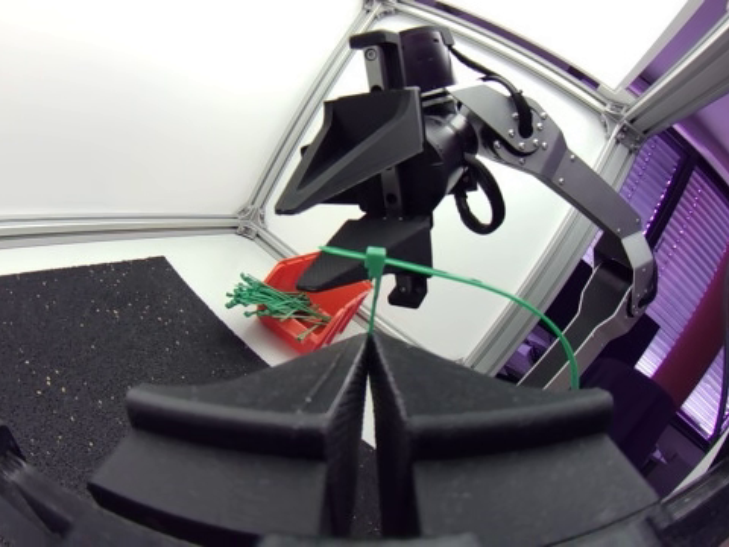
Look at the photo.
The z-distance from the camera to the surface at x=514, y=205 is 71.4cm.
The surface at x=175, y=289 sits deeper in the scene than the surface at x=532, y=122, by 29.3cm.
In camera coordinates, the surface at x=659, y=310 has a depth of 186.8cm.
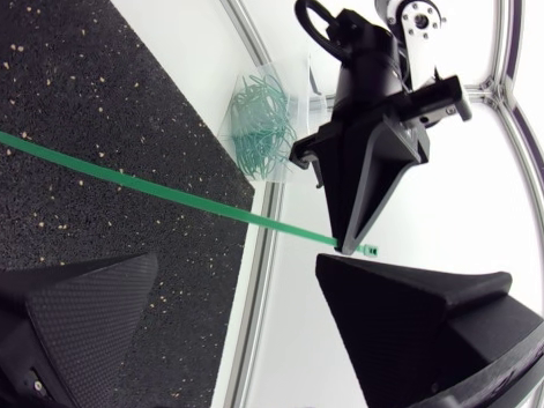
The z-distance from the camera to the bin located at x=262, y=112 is 44.9cm.
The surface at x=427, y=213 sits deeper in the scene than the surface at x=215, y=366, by 14.7cm.
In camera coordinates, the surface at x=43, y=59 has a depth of 14.5cm.
